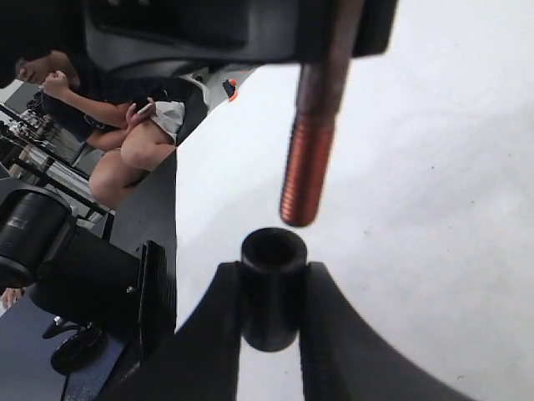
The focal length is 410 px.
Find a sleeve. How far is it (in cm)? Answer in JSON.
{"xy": [273, 289], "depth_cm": 10.5}
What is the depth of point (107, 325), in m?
0.471
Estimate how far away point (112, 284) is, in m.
0.462
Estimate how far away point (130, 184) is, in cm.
182.6
